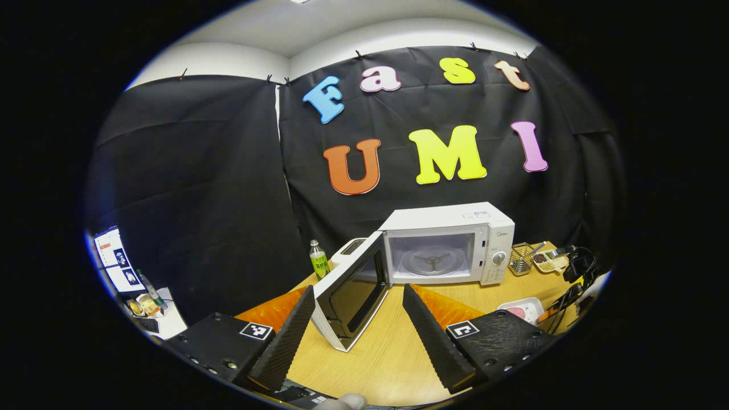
### Q: distance between point [436, 268] and point [380, 283], in inches?
Approximately 7.9 inches.

### From where this photo was taken, how far away is point [349, 200], in inches?
Its depth is about 35.6 inches.

### Which is more close to camera, point [322, 166] or point [436, 268]?
point [436, 268]

